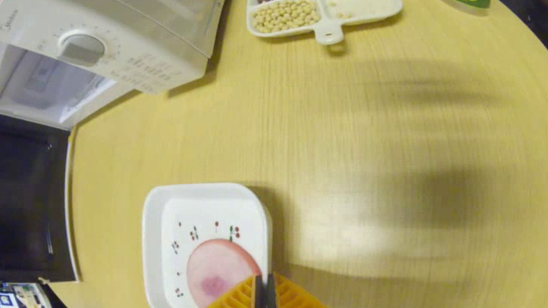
Of the two, the white square plate near (194, 231) and the round wooden table near (413, 133), which is closest to the camera? -> The round wooden table is in front.
Looking at this photo, what's the depth of the spot at pixel (360, 250)? Report lengths in m. Roughly is fine. -> Roughly 0.14 m from the viewpoint.
Estimate the distance between the camera and the spot at pixel (346, 29). Report lengths in m. Roughly is fine. -> Close to 0.19 m.
The spot at pixel (82, 191) is how far from the camera? Report lengths in m. Roughly is fine. -> Approximately 0.33 m.
